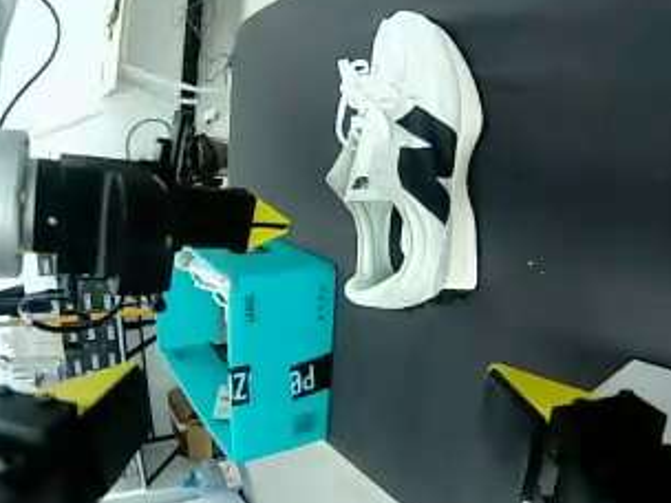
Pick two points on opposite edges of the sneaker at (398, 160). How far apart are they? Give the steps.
Real size: about 12.2 cm
Edges: (339, 158), (469, 164)
Apparent size = sqrt((469 - 339)^2 + (164 - 158)^2) = 130 px
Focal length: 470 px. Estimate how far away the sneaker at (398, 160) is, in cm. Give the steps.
Depth = focal length * real size / apparent size = 470 * 12.2 / 130 = 44.1 cm
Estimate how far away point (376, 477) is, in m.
0.56
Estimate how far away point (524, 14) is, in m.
0.36
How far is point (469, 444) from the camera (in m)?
0.43
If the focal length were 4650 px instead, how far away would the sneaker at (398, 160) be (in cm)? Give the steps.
Depth = focal length * real size / apparent size = 4650 * 12.2 / 130 = 436.4 cm
